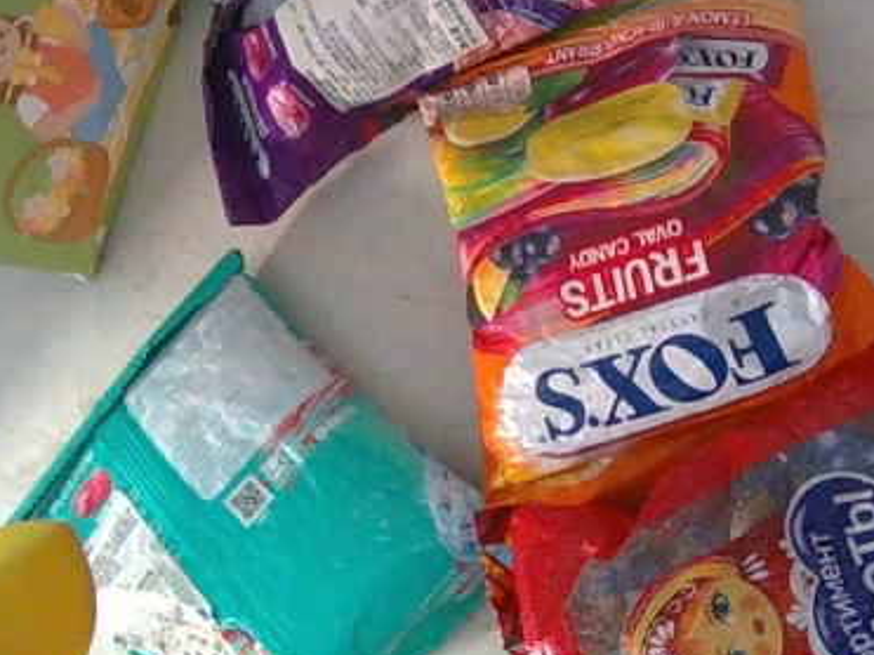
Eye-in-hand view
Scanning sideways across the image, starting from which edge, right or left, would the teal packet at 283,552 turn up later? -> right
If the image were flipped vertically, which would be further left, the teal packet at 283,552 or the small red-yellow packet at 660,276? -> the teal packet
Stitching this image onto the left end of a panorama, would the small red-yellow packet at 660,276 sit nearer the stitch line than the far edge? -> yes
